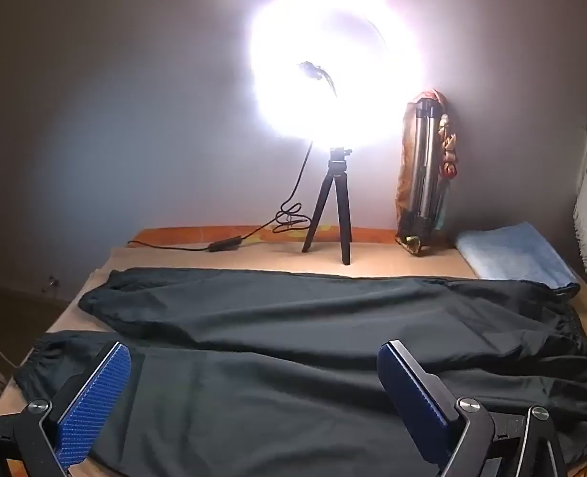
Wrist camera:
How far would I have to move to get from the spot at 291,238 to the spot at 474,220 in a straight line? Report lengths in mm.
About 457 millimeters apart.

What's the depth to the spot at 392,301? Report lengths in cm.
Close to 43.0 centimeters.

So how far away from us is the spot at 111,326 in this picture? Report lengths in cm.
38.4 centimeters or so.

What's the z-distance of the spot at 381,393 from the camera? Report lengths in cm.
The depth is 28.1 centimeters.

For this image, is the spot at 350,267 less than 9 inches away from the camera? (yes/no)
No

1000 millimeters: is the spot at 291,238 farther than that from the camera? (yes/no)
No

